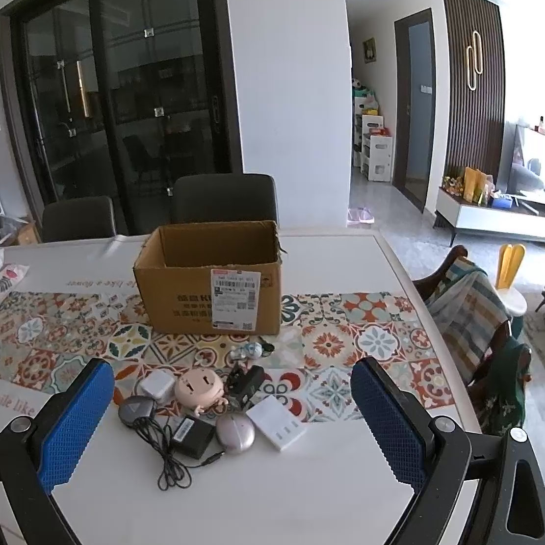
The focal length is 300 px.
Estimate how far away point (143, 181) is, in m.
1.724
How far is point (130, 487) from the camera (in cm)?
30.1
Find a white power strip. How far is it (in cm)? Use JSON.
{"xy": [270, 415], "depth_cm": 36.7}
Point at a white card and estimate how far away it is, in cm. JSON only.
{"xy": [234, 289], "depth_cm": 46.0}
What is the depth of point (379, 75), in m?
2.884
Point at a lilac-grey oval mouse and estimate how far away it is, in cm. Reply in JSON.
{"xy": [234, 427], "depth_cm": 34.6}
